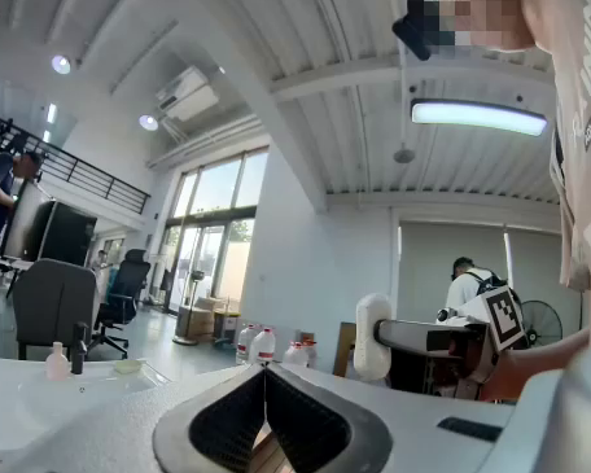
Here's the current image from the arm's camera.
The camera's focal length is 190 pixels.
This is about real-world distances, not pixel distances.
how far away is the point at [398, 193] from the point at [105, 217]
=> 716.4 centimetres
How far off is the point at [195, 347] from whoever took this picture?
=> 216.6 centimetres
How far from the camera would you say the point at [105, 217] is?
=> 420.9 centimetres
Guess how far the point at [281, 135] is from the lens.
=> 182.9 centimetres
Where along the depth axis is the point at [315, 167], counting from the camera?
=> 254.6 centimetres
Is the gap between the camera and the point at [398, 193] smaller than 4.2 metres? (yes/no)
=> yes
